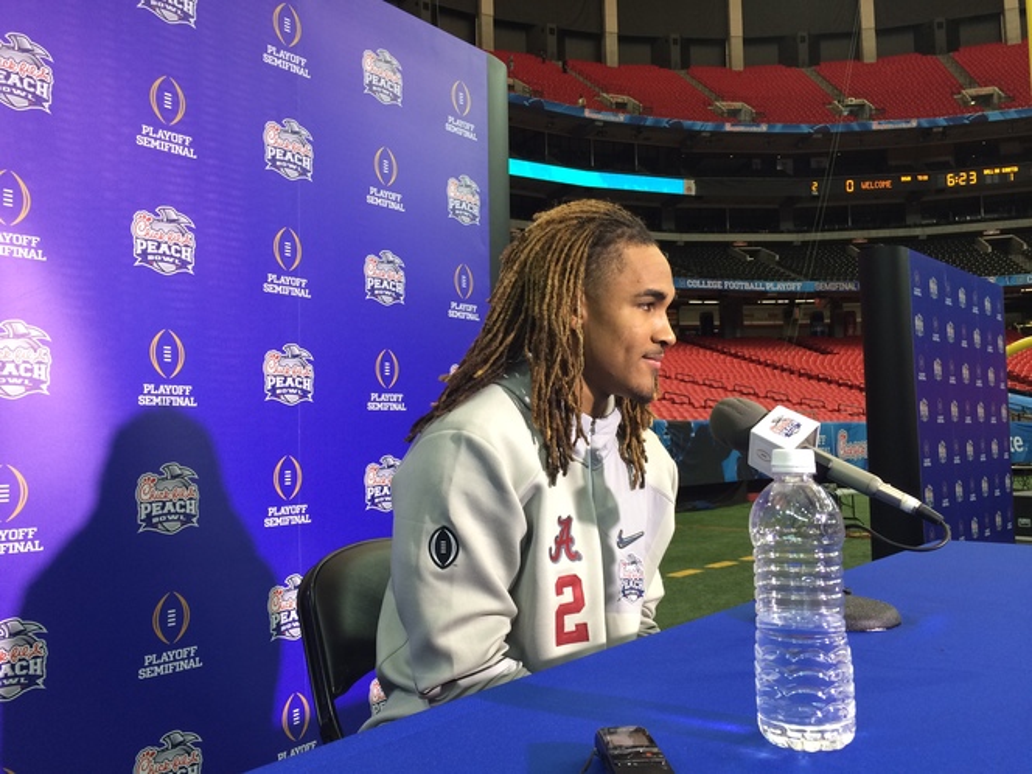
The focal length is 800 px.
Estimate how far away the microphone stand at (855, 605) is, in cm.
122.5
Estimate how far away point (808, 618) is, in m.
0.971
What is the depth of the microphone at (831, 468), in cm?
112.5
